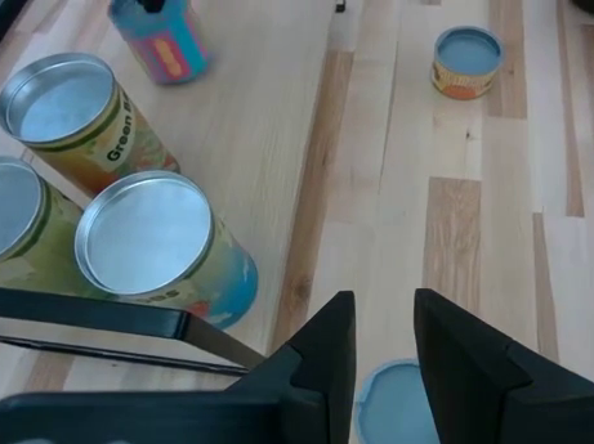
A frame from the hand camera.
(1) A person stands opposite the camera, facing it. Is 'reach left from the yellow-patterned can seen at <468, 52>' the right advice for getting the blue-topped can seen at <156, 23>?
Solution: No
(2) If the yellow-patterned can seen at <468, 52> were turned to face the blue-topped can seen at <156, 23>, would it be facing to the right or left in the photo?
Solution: Left
